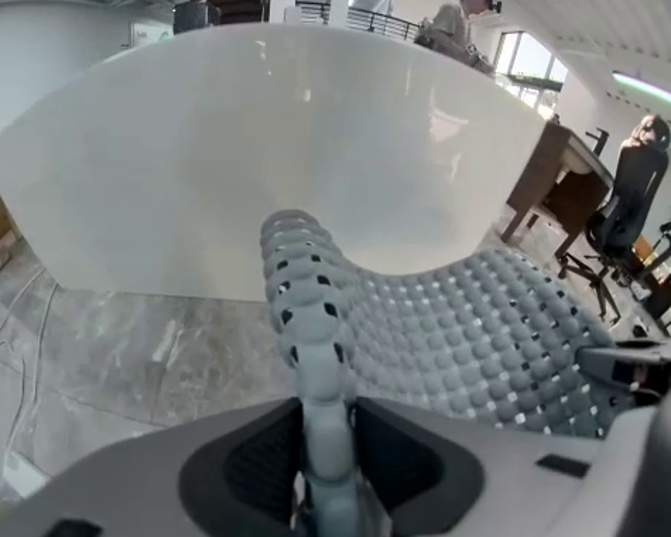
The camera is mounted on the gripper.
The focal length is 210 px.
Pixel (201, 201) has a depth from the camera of 34.8 centimeters.
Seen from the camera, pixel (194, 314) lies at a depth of 48.7 centimeters.
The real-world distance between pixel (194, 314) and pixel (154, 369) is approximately 17.1 centimeters.
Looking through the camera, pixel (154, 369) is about 36.6 centimeters away.
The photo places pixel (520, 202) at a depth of 100.7 centimeters.
